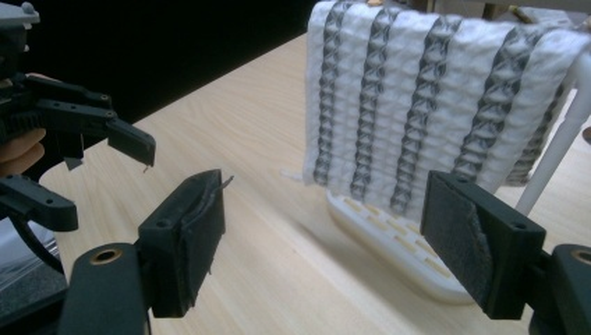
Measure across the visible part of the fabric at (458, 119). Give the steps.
True size ~ 14.4 cm
Edge pixels: (307, 100), (546, 131)
Size in the image = sqrt((546 - 307)**2 + (131 - 100)**2) = 241 px
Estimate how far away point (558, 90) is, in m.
0.12
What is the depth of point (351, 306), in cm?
25.0
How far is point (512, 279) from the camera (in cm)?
6.8
